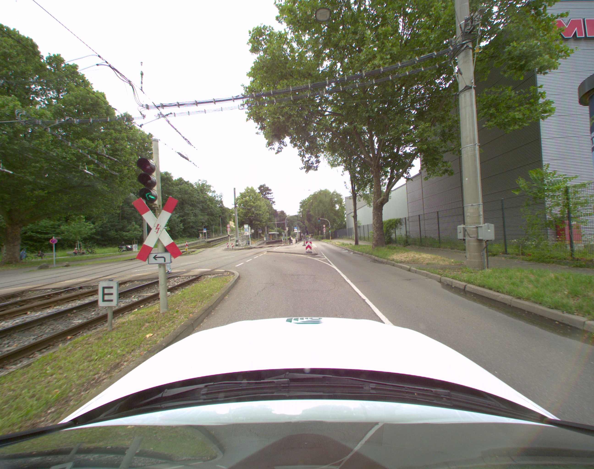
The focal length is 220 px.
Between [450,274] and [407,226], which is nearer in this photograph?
[450,274]

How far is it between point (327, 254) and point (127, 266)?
15882 millimetres

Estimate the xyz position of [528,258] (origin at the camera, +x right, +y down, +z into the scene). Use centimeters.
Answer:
(906, 101, 885)

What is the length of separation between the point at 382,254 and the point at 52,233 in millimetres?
55878

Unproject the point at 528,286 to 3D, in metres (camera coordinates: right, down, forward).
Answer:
(5.24, 1.22, 5.13)

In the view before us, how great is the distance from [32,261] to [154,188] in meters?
34.8

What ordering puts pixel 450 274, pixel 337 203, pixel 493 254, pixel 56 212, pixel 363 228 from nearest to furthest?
1. pixel 450 274
2. pixel 493 254
3. pixel 56 212
4. pixel 363 228
5. pixel 337 203

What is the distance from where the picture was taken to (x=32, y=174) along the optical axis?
2043cm

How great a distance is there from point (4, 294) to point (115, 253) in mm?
33927

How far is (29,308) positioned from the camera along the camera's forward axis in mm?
6158

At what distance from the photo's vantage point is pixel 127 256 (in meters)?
30.2

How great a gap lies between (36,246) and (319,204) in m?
58.5

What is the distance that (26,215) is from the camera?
22.3 m

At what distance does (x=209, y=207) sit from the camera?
242 feet

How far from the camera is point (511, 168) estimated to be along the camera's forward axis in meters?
12.7

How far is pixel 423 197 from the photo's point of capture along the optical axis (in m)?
22.4

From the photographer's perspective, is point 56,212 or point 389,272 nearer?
point 389,272

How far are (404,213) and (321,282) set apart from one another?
79.5 feet

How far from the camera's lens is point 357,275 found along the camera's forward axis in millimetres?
8660

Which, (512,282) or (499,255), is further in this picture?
(499,255)

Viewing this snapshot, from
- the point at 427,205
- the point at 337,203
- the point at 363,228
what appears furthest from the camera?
the point at 337,203

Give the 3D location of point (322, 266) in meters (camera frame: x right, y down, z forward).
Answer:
(1.07, 1.69, 11.38)

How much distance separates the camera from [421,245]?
1764 cm
